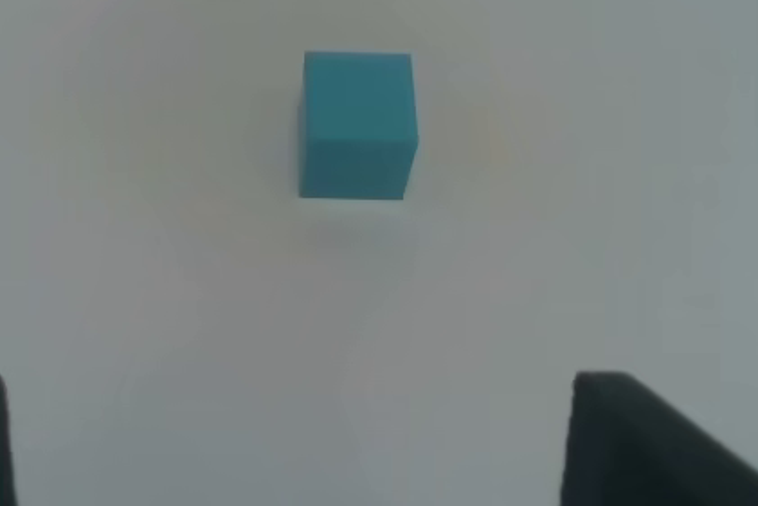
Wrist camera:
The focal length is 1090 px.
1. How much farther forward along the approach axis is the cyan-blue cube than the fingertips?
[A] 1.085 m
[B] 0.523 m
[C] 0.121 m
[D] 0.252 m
D
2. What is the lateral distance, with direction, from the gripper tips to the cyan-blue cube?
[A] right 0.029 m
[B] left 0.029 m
A
